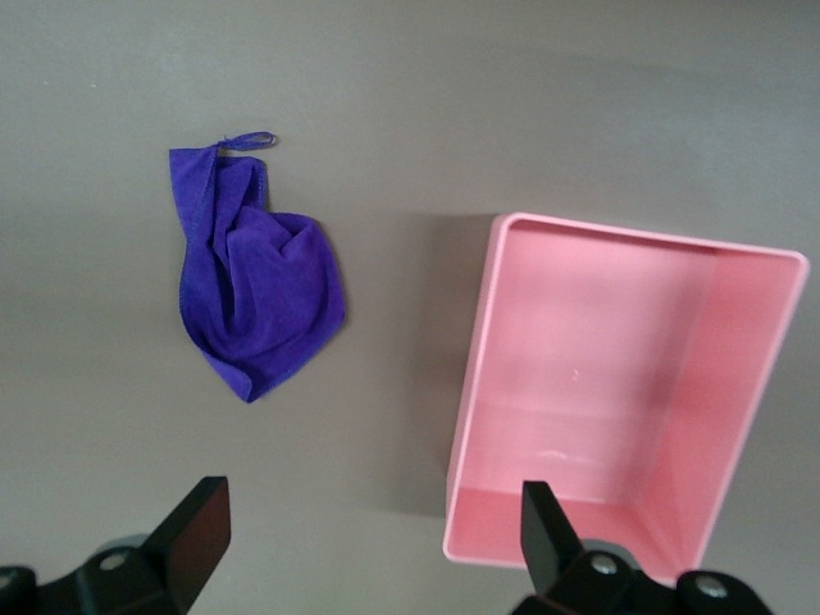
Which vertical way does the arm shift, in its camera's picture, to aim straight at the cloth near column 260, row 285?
up
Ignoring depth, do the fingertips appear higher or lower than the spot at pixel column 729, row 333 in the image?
lower
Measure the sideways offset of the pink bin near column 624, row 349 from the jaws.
right: 22.6 centimetres
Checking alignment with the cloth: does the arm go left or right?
left
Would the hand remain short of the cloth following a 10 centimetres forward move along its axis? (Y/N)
Y
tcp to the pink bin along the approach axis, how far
roughly 33.1 centimetres
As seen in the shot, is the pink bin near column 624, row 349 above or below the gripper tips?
above
